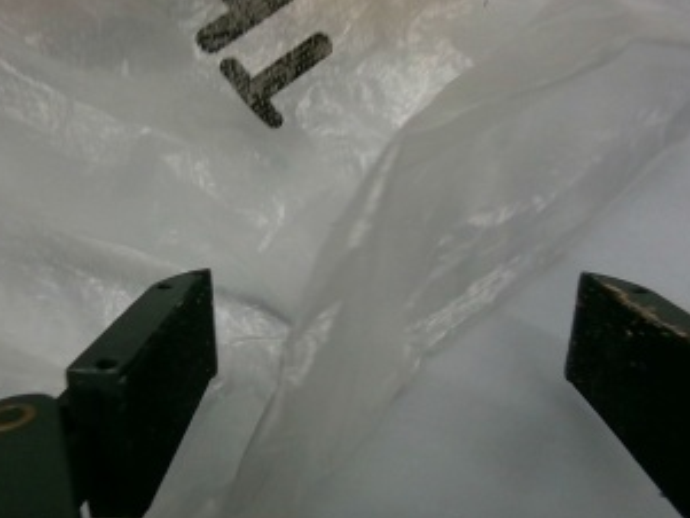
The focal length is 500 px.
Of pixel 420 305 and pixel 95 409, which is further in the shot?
pixel 420 305

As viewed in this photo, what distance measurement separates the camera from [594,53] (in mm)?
161

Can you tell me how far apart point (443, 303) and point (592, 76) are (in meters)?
0.088

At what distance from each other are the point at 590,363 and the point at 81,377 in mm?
87

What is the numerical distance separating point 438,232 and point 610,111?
64 mm

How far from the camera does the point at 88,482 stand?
0.066 metres

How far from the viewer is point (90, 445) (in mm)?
66

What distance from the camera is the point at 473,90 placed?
16.5 cm

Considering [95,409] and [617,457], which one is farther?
[617,457]

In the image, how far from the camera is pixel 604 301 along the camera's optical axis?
0.298 feet

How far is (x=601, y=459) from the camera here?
0.428ft

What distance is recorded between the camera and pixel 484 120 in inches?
6.33

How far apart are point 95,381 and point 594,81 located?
163 mm

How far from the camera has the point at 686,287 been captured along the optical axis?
0.462 feet

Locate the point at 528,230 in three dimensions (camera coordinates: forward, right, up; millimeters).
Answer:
(150, 55, 9)

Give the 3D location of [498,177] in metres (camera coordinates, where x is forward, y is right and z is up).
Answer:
(0.152, 0.047, 0.025)

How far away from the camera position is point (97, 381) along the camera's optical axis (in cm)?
6.4

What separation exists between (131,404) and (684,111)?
6.80 inches

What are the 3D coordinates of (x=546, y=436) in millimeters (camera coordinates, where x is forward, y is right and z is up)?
(133, 54, -47)

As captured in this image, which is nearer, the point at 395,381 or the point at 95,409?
the point at 95,409
